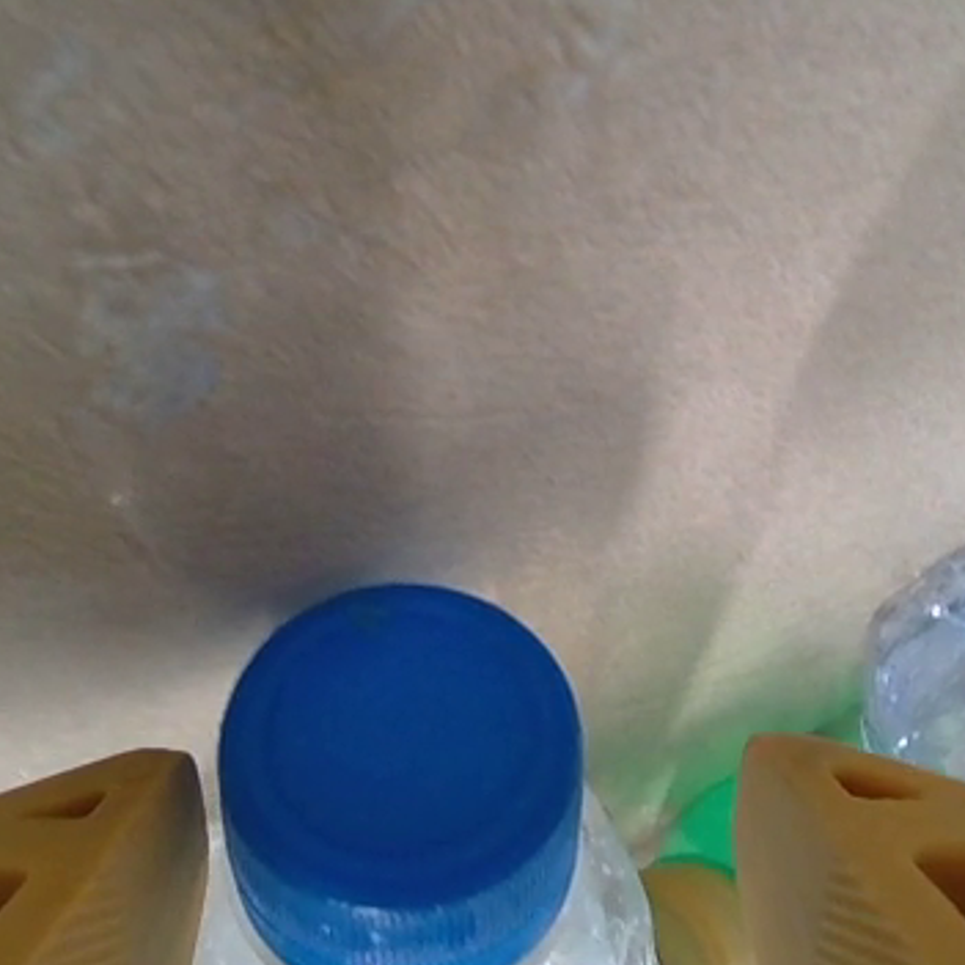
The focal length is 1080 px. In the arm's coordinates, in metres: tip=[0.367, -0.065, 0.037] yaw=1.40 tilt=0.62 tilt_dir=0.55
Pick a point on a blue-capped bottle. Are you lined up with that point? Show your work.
Blue-capped bottle: at (402, 787)
Going straight down, the gripper lands at: (459, 785)
Error right in the image ≈ -0.006 m
Error up in the image ≈ 0.013 m
Image right, in the arm's axes = (cos(yaw), sin(yaw)) = (cos(1.40), sin(1.40)) = (0.170, 0.985)
Image up, in the arm's axes = (-sin(yaw), cos(yaw)) = (-0.985, 0.170)
Move = error right × image right + error up × image up = -0.006 × (0.170, 0.985) + 0.013 × (-0.985, 0.170) = (-0.014, -0.004) m
New position = tip + move = (0.367, -0.065) + (-0.014, -0.004) = (0.353, -0.069) m
Distance to move = √((-0.014)² + (-0.004)²) = 0.015 m
Lined up (within 0.02 m)? 0.015 < 0.02, so yes
